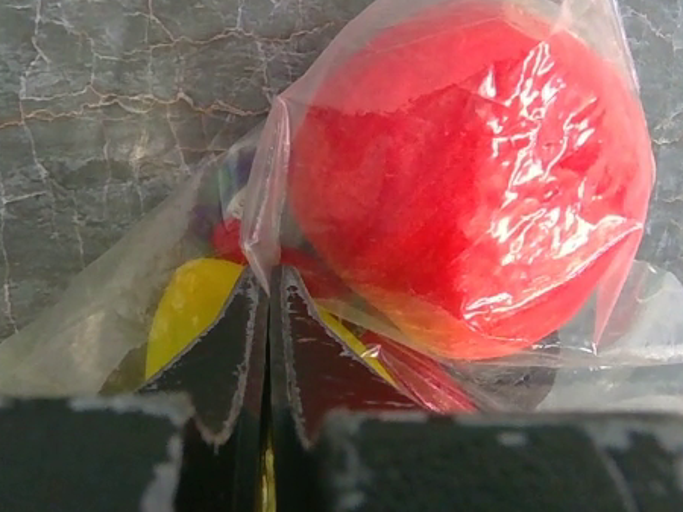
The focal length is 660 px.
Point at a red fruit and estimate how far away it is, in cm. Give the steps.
Pixel: (471, 169)
Edge pixels: (366, 297), (596, 53)
Apparent span = √((596 - 366)² + (297 - 53)²) = 335 px
Actual span ≈ 7.0 cm
Distance = focal length × actual span / apparent span = 660 × 7.0 / 335 = 13.8 cm
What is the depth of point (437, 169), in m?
0.131
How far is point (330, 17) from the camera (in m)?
0.179
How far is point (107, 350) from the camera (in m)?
0.169
